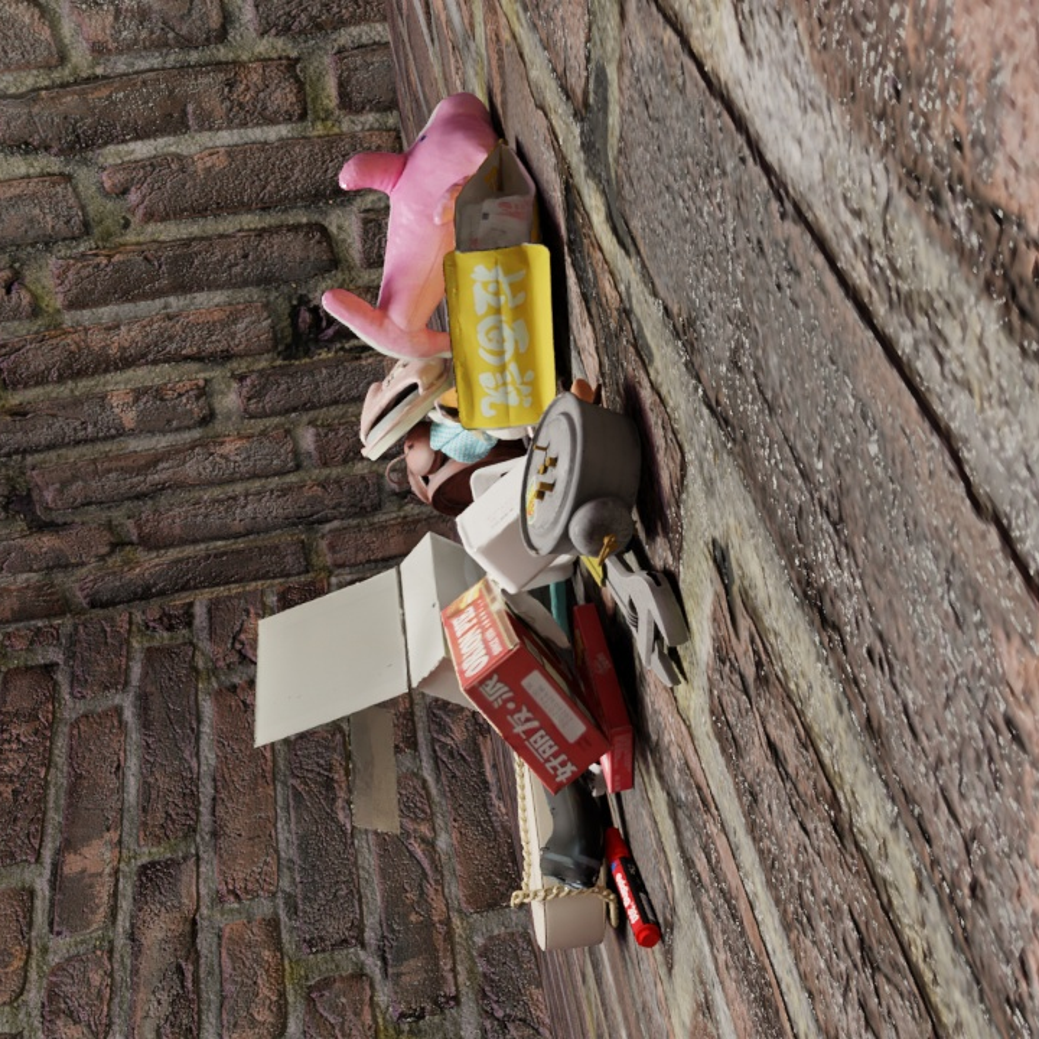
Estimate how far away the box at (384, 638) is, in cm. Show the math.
Opposite edges: (255, 705), (475, 708)
Physical size ~ 21.1 cm
Size in pixels = sqrt((475 - 255)**2 + (708 - 705)**2) = 220 px
Focal length ~ 1320 px
Depth = focal length * physical size / size in pixels = 1320 * 21.1 / 220 = 126.6 cm
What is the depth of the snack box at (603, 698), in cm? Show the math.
Opposite edges: (586, 602), (626, 790)
Physical size ~ 15.9 cm
Size in pixels = sqrt((626 - 586)**2 + (790 - 602)**2) = 192 px
Depth = focal length * physical size / size in pixels = 1320 * 15.9 / 192 = 109.3 cm
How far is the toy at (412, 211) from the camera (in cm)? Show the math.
Opposite edges: (454, 93), (395, 358)
Physical size ~ 25.5 cm
Size in pixels = sqrt((454 - 395)**2 + (358 - 93)**2) = 271 px
Depth = focal length * physical size / size in pixels = 1320 * 25.5 / 271 = 124.2 cm
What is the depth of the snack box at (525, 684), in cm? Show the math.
Opposite edges: (449, 603), (586, 771)
Physical size ~ 17.6 cm
Size in pixels = sqrt((586 - 449)**2 + (771 - 603)**2) = 217 px
Depth = focal length * physical size / size in pixels = 1320 * 17.6 / 217 = 107.1 cm
